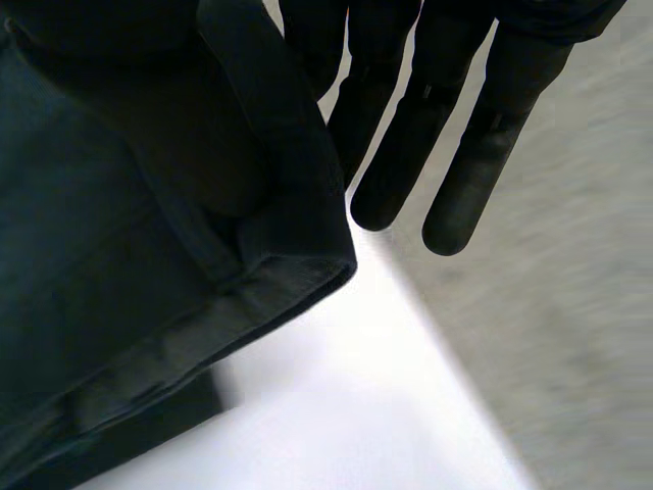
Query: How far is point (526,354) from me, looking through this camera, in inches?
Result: 22.8 inches.
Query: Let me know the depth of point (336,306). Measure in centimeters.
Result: 49.1 centimeters.
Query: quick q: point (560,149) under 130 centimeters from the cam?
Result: Yes.
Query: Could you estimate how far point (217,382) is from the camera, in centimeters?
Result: 31.3 centimeters.
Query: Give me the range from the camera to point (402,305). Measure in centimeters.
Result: 63.0 centimeters.
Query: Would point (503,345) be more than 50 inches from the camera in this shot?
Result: No.
